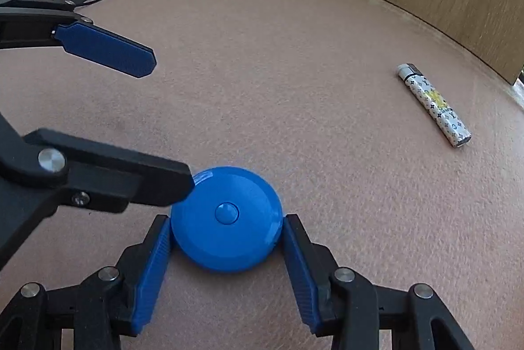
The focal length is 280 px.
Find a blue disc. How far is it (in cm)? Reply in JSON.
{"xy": [227, 224], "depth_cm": 11.1}
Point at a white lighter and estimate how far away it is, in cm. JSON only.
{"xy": [430, 98], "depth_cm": 16.3}
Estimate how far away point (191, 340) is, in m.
0.097
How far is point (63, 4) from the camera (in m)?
0.113
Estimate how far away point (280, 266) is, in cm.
11.6
